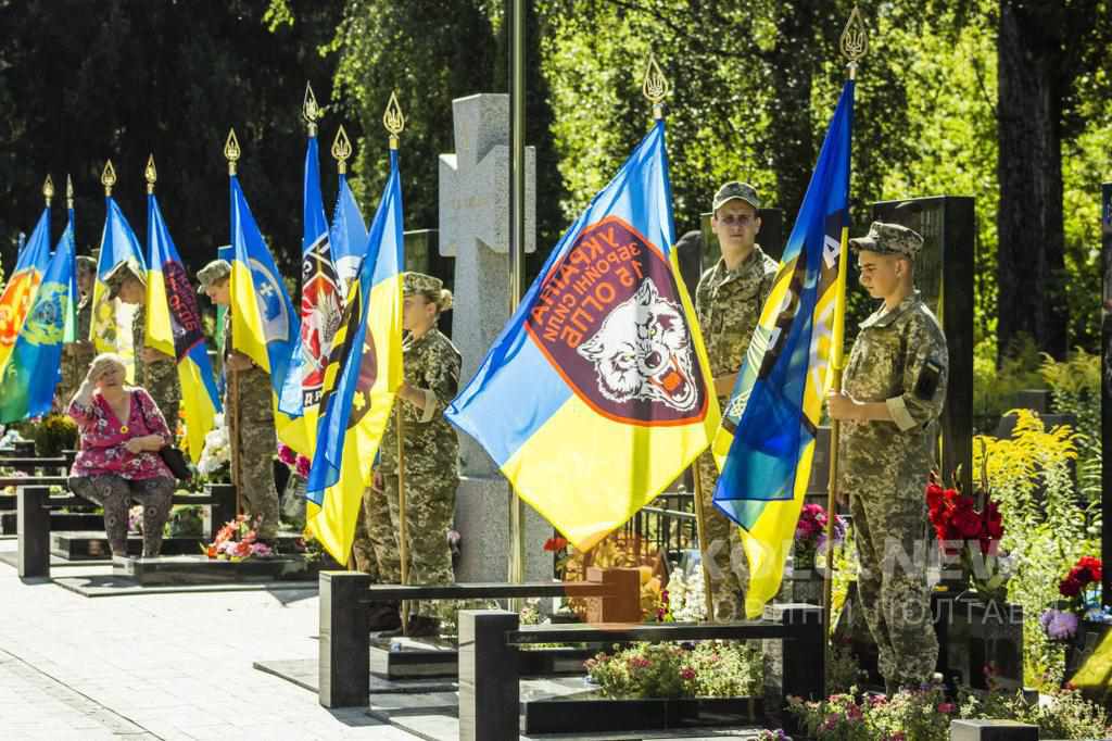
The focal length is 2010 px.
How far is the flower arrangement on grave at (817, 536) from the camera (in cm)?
1000.0
